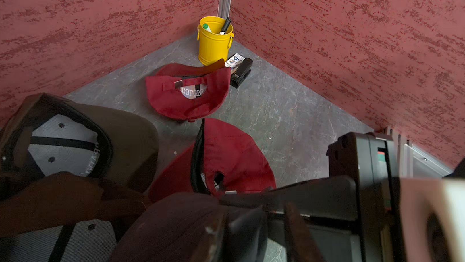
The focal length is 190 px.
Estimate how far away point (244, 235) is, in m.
0.081
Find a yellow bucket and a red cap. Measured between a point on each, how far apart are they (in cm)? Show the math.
Yellow bucket: at (215, 43), depth ≈ 56.6 cm
Red cap: at (187, 90), depth ≈ 52.3 cm
Offset in the image plane ≈ 14.7 cm
Depth offset = 56.6 - 52.3 = 4.3 cm
Straight-line distance = √(offset in the image plane² + depth offset²) = √(14.7² + 4.3²) = 15.3 cm
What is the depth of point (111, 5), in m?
0.428
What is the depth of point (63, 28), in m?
0.378
